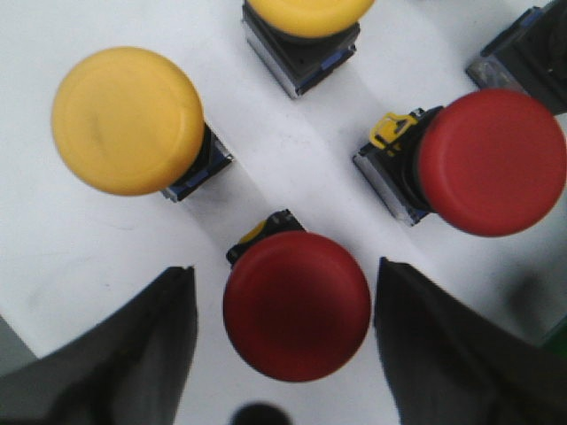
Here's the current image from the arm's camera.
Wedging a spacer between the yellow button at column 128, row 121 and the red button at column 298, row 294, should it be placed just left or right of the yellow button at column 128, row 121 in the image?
Right
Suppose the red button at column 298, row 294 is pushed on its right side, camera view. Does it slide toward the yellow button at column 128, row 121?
Yes
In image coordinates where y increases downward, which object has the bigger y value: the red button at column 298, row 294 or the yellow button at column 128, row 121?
The red button
